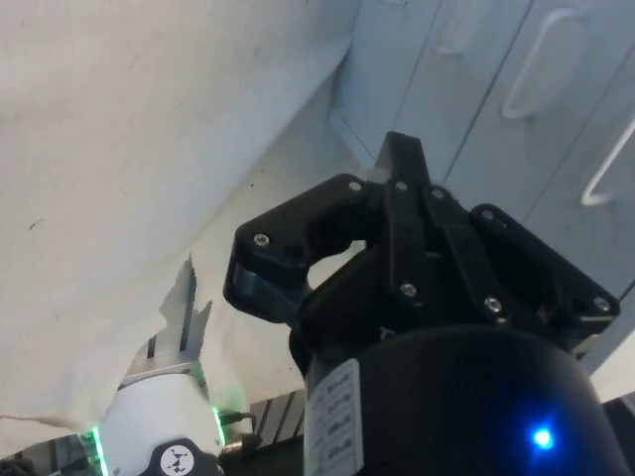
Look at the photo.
- For this image, determine the depth of the handles at pixel (536, 60). [mm] Format: JSON
- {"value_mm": 335}
- For the log: distance between the surface at (120, 18) and the handles at pixel (536, 60) (mm)? Format: JSON
- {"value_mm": 289}
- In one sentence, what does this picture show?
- A black robot gripper with a glowing blue light is seen from its wrist camera, with white cloth on the left, pale blue-grey cabinet fronts at the upper right, and a white device with green lights at the bottom left.
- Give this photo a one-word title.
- Gripper
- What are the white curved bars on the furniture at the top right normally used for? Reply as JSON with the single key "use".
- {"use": "pulling drawers or doors open"}
